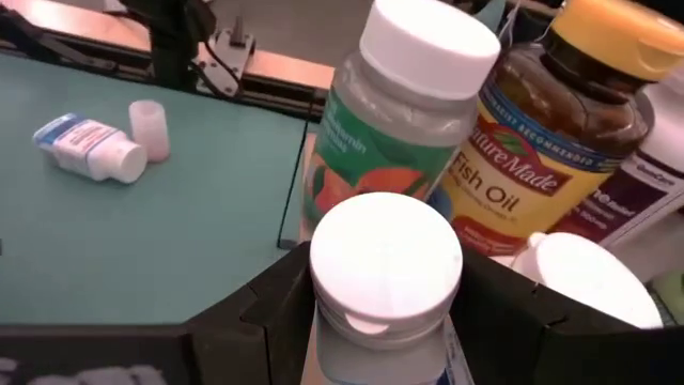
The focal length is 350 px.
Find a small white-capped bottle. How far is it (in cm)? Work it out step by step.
Location: (91, 149)
Opposite edges: (81, 174), (99, 122)
Apparent span = √((99 − 81)² + (174 − 122)²) = 55 px
Actual span ≈ 5.4 cm
Depth = focal length × actual span / apparent span = 350 × 5.4 / 55 = 34.4 cm
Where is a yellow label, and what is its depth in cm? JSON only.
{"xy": [524, 174], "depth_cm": 14.6}
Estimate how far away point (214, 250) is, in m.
0.32
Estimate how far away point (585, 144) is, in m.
0.13
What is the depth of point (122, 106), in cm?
40.9
